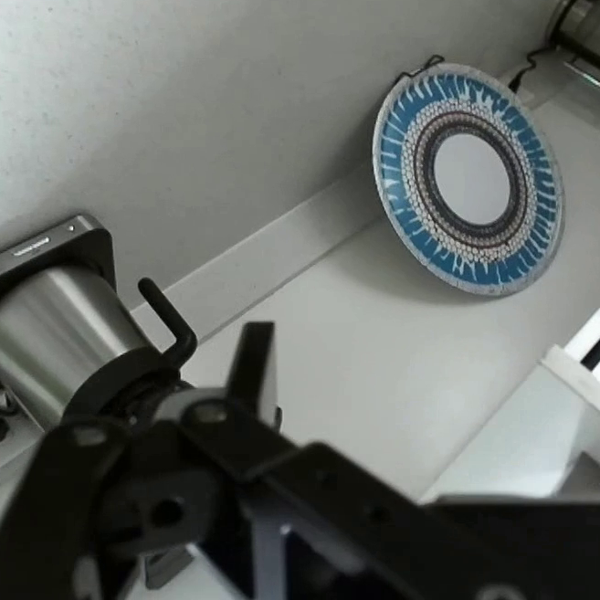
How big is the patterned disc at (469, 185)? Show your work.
True size ≈ 41.3 cm
Endpoints: (416, 75), (520, 289)
Size in the image = √((520 − 416)² + (289 − 75)²) = 238 px
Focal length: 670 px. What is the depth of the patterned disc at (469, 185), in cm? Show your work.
Depth = focal length × true size ÷ size in the image = 670 × 41.3 ÷ 238 = 116.3 cm
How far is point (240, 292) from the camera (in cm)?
105.4
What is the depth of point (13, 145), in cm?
63.8
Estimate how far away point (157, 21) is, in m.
0.671
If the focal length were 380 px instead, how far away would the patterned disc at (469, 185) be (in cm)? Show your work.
Depth = focal length × true size ÷ size in the image = 380 × 41.3 ÷ 238 = 65.9 cm
